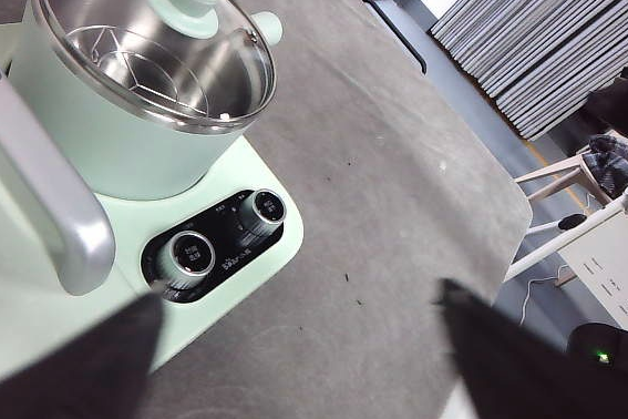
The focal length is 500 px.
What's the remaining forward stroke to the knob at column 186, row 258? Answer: 17.4 centimeters
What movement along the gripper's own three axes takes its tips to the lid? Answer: left: 10.0 centimeters, then up: 5.0 centimeters, then forward: 22.2 centimeters
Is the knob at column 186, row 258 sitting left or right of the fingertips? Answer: left
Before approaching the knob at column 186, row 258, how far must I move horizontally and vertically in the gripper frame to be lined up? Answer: left: 7.5 centimeters, then down: 8.9 centimeters
